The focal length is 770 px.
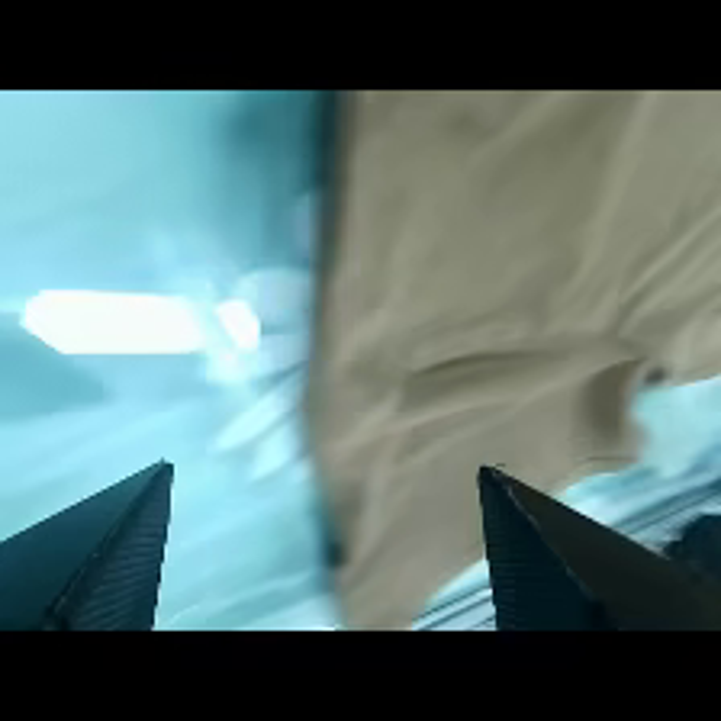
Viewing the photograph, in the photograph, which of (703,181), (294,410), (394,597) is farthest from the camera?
(394,597)

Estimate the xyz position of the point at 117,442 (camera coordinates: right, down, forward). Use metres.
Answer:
(-0.052, 0.016, 0.183)

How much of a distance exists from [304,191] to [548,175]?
0.094 m

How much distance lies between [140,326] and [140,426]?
0.098 ft

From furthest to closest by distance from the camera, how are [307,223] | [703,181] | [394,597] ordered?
[394,597] → [703,181] → [307,223]

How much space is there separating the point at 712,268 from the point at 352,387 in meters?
0.228

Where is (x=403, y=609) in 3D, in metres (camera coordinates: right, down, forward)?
(0.034, 0.118, 0.385)

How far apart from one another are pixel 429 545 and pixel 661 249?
0.163m

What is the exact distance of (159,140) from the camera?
5.57 inches

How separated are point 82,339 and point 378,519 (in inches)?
6.75

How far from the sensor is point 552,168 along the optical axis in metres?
0.230

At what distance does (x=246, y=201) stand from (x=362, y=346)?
72 mm

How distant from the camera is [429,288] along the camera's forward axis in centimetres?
22.8

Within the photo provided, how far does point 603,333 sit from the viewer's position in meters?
0.333

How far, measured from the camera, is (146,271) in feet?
0.519

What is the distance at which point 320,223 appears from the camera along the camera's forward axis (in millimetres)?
181

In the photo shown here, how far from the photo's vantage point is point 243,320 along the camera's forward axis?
18.5cm

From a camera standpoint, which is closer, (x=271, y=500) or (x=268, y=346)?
(x=268, y=346)

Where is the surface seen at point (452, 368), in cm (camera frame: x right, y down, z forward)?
(4.0, -0.2, 26.6)

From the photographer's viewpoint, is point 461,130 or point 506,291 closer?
point 461,130

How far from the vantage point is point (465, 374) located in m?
0.276

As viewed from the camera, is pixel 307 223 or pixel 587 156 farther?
pixel 587 156

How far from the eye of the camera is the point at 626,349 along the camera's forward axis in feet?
1.190
